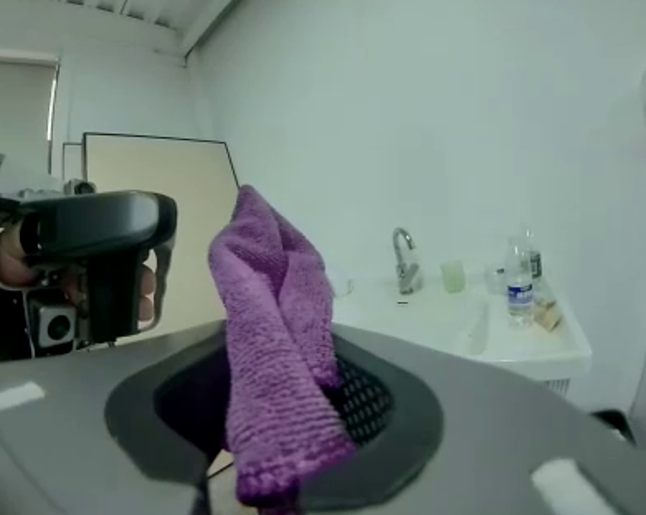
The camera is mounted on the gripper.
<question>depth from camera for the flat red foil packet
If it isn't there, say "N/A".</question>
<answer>N/A</answer>
